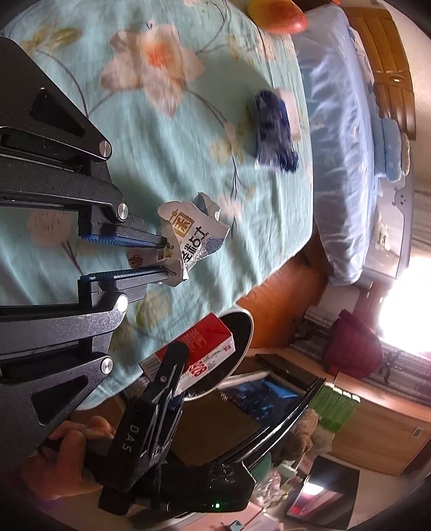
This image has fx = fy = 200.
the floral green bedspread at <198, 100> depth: 15.1 cm
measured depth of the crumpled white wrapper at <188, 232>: 12.8 cm
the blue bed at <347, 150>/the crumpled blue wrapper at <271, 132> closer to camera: the crumpled blue wrapper
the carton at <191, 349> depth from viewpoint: 16.0 cm
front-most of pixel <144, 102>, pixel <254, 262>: pixel <144, 102>
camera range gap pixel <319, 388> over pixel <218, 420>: 51.0 cm
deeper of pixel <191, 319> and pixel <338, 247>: pixel <338, 247>
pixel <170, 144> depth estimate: 14.9 cm
